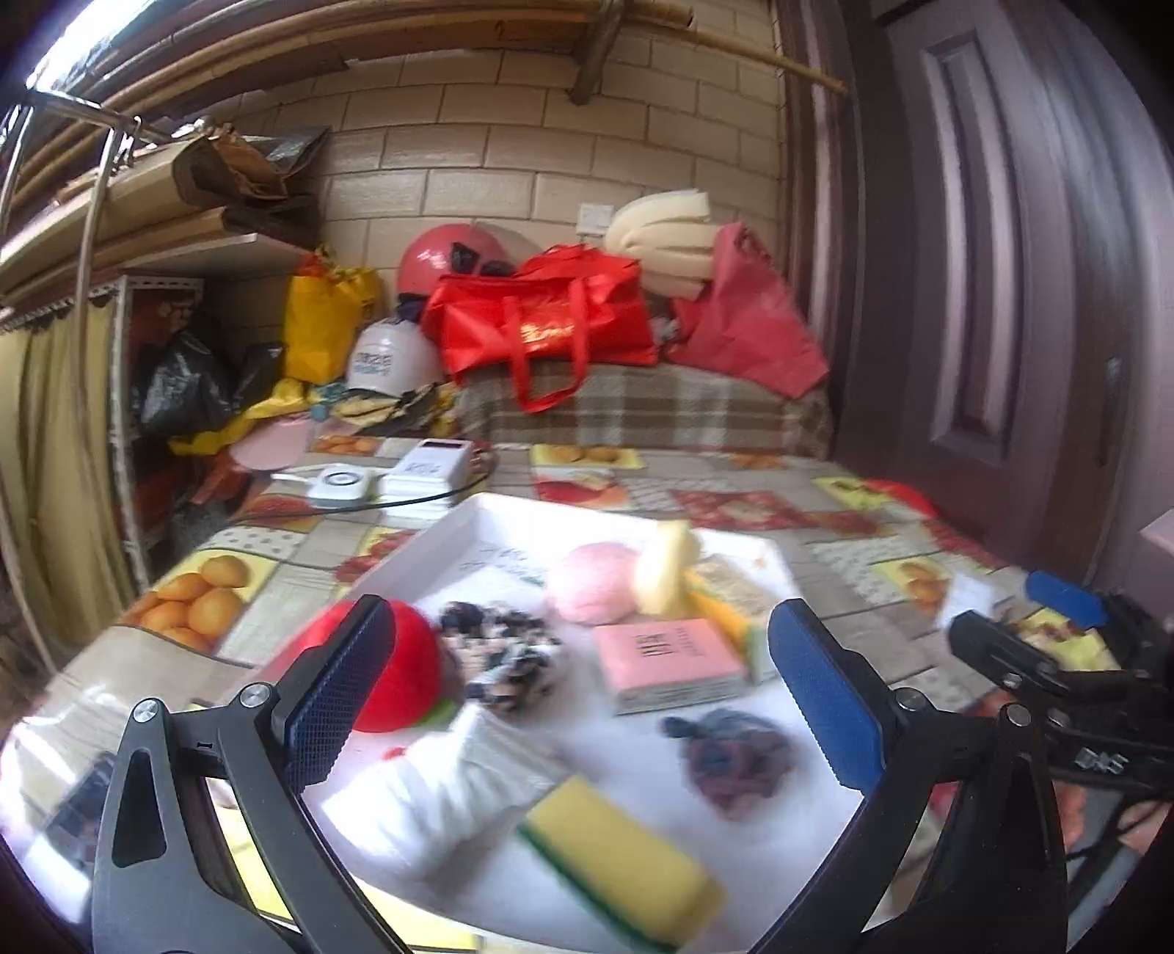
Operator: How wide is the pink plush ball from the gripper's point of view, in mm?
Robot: approximately 52 mm
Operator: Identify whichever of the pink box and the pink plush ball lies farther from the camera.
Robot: the pink plush ball
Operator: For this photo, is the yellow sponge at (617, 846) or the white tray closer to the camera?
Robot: the yellow sponge
